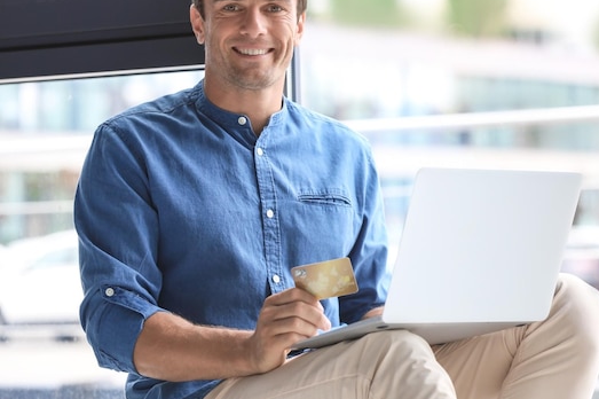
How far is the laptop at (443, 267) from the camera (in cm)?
232.9
